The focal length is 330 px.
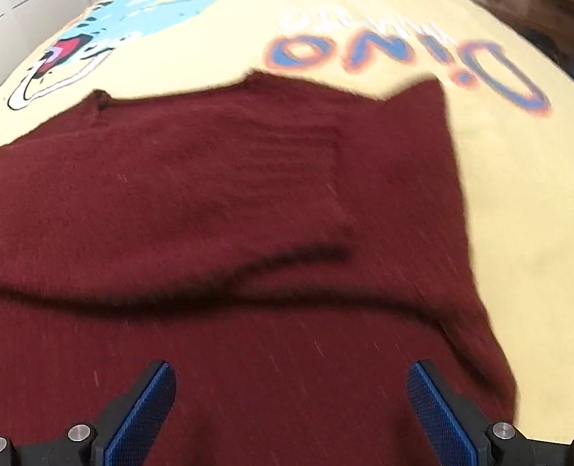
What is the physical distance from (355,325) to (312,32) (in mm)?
383

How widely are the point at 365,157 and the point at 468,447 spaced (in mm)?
172

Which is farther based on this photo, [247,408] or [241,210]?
[241,210]

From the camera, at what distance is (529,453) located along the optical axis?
5.1 cm

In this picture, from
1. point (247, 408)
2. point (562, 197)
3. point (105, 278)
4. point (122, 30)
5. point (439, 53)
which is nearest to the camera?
point (247, 408)

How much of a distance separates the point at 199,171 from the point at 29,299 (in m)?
0.155

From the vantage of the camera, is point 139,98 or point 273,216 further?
point 139,98

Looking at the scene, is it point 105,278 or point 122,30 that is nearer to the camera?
point 105,278

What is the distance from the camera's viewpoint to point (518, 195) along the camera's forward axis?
7.98 inches

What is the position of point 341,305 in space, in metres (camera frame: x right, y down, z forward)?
(0.028, 0.037, 0.163)

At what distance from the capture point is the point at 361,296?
156mm

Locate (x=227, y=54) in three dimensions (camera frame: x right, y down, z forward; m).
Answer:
(-0.071, -0.214, 0.346)

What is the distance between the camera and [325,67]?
0.308 metres

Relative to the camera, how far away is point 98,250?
187 millimetres

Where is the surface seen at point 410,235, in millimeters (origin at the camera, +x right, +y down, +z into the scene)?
(66, 0, 167)

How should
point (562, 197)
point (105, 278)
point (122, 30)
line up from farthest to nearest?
1. point (122, 30)
2. point (562, 197)
3. point (105, 278)

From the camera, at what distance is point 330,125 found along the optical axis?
220 millimetres

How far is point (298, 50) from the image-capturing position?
13.31 inches

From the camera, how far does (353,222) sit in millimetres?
176

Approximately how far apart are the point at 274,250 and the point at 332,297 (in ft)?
0.127

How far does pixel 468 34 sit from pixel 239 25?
37.9 cm

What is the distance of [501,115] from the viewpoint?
25.7cm

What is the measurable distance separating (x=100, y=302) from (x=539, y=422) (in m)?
0.264
